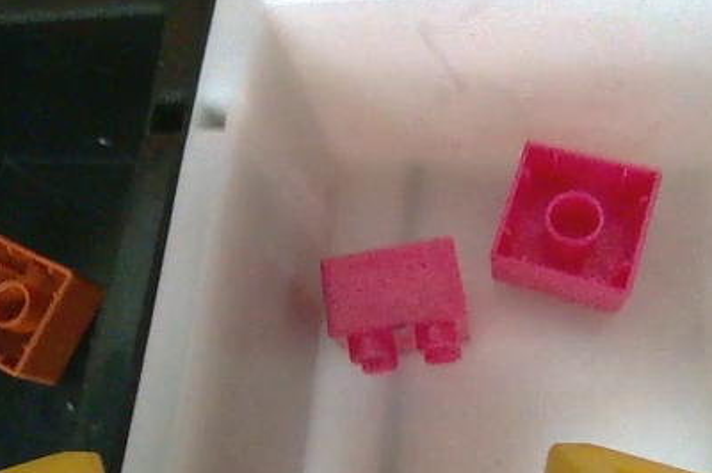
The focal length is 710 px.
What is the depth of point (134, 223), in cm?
13.2
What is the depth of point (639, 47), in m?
0.136
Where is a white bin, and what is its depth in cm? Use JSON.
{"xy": [380, 88], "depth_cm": 16.2}
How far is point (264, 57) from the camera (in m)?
0.141
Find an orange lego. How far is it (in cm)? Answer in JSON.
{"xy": [18, 313], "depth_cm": 20.3}
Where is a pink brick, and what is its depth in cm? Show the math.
Position in the image: (568, 242)
Endpoints: (555, 295), (591, 156)
Span in pixels = √((591 − 555)² + (295 − 156)²) = 144 px
Actual span ≈ 3.5 cm
Depth = focal length × actual span / span in pixels = 710 × 3.5 / 144 = 17.3 cm
